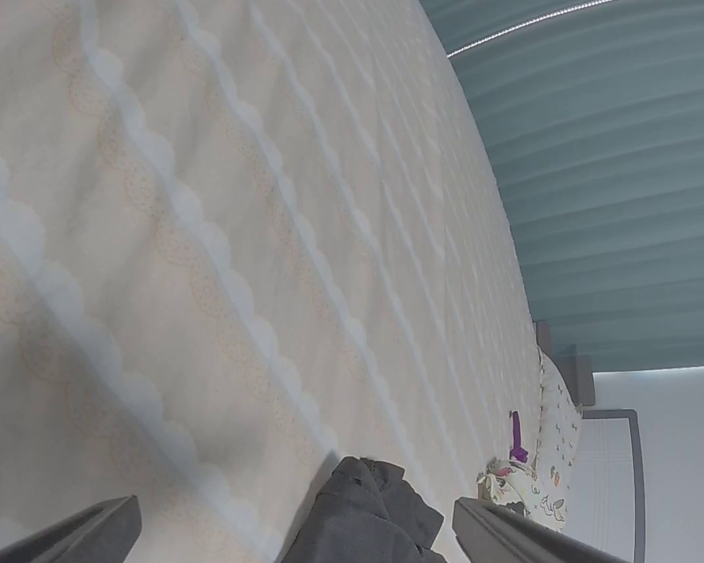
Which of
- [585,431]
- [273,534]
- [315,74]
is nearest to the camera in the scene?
[273,534]

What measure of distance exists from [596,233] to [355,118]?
1526 mm

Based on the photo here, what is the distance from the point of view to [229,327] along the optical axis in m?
0.163

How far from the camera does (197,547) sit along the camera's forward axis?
4.60 inches

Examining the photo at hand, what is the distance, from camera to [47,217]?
0.326ft

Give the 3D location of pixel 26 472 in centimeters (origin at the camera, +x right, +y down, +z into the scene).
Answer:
(-11.0, 6.2, 7.1)

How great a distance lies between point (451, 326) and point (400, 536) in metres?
0.290

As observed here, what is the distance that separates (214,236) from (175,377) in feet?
0.245

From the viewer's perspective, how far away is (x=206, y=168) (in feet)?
0.559

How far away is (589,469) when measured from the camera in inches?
47.99

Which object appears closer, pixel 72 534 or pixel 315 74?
pixel 72 534

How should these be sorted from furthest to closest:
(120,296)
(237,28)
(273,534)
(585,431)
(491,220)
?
1. (585,431)
2. (491,220)
3. (237,28)
4. (273,534)
5. (120,296)

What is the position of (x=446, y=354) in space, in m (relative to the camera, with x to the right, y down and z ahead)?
(0.118, 0.087, 0.418)

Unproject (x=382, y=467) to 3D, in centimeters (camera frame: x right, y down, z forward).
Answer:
(2.6, 13.3, 22.7)

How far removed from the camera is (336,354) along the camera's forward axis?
0.771 feet

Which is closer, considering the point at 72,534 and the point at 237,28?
the point at 72,534

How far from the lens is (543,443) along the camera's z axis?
1.040 meters

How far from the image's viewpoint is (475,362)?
0.527 metres

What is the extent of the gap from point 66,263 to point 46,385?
4.7 centimetres

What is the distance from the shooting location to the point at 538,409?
1.145 metres

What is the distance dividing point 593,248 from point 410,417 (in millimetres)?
1563

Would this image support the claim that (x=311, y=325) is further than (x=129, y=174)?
Yes

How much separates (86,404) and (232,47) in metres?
0.234
